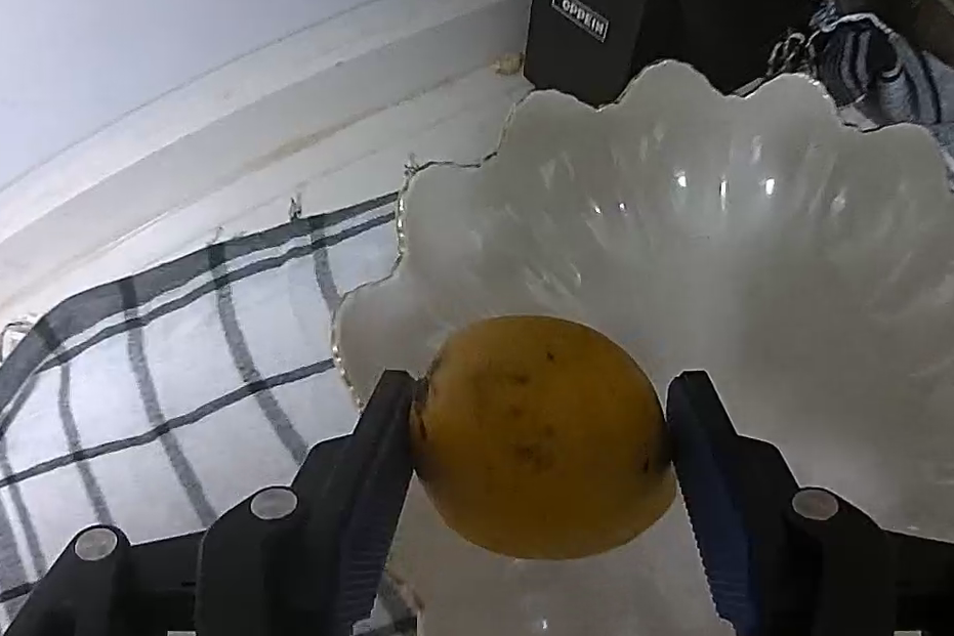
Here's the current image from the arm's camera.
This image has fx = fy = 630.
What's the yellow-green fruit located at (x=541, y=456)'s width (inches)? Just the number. 1.7
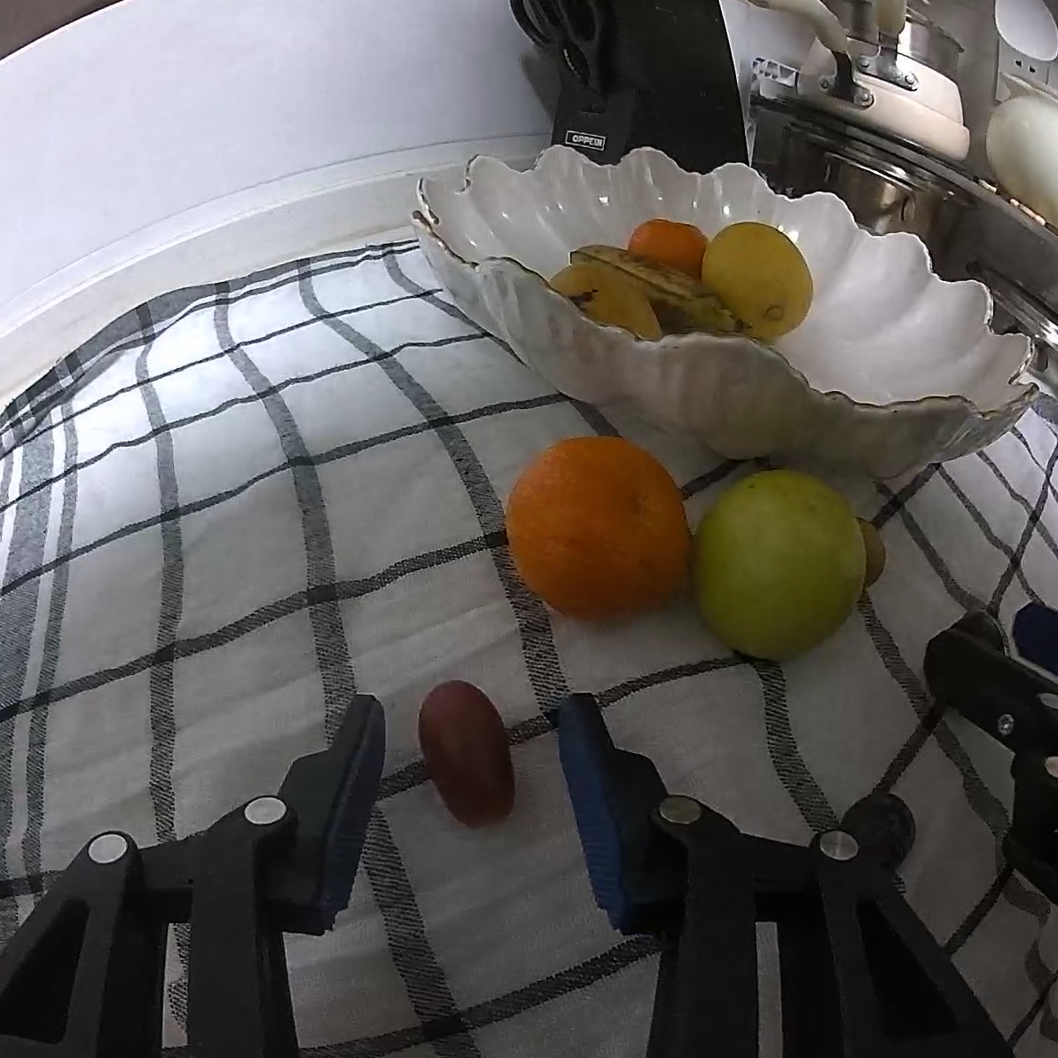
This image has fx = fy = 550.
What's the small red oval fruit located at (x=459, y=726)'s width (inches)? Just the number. 0.7
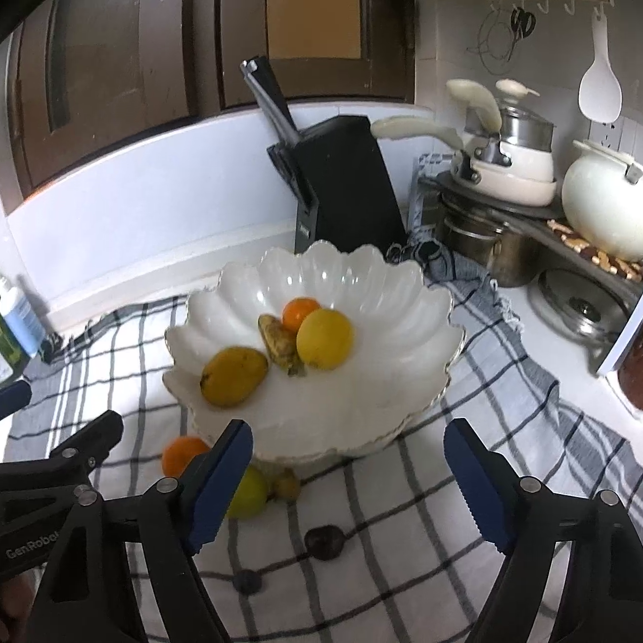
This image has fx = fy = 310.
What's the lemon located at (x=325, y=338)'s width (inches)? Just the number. 2.1
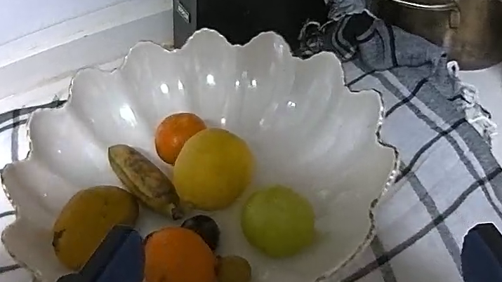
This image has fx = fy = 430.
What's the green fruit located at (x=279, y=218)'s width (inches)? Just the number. 1.9
